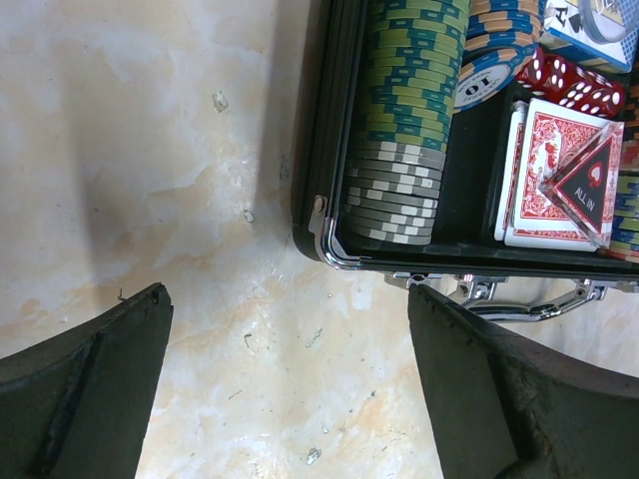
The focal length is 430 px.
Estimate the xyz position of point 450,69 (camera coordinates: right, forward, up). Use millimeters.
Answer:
(47, 160, 62)

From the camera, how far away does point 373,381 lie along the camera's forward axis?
233 millimetres

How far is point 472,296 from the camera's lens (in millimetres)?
216

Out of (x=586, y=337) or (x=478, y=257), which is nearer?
(x=478, y=257)

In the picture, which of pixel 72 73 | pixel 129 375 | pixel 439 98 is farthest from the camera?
pixel 439 98

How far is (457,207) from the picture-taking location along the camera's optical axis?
21.7 centimetres

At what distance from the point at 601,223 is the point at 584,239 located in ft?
0.042

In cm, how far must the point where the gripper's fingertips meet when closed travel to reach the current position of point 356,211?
4.2

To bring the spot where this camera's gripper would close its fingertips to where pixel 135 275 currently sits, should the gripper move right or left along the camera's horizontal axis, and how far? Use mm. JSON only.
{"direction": "left", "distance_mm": 59}

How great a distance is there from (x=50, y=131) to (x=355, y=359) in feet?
0.558

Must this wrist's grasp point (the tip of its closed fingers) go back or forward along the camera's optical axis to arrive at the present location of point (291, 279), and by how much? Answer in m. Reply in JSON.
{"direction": "forward", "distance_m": 0.047}

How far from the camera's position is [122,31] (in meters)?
0.144

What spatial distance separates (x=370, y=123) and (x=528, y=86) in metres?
0.105

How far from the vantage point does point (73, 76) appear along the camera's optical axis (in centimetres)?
13.8

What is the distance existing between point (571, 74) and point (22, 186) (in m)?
0.255

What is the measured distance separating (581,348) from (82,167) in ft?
1.169

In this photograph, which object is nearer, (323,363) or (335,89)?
(335,89)

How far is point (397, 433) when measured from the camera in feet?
0.818

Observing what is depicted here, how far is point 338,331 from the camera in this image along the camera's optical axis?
0.705 ft

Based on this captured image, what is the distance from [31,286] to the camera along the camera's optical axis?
0.466ft

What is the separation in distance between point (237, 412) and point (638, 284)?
271 mm

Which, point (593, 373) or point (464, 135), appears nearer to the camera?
point (593, 373)

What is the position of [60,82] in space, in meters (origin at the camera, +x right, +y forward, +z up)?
(-0.086, 0.137, 0.052)

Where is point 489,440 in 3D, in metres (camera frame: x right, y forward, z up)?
(0.035, 0.092, -0.042)

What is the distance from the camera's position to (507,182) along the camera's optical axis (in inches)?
8.52

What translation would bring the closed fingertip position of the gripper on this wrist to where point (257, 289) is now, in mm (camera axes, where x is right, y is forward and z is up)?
(-17, 39, -3)

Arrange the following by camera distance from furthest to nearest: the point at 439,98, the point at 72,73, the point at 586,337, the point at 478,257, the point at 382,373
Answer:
the point at 586,337
the point at 382,373
the point at 478,257
the point at 439,98
the point at 72,73
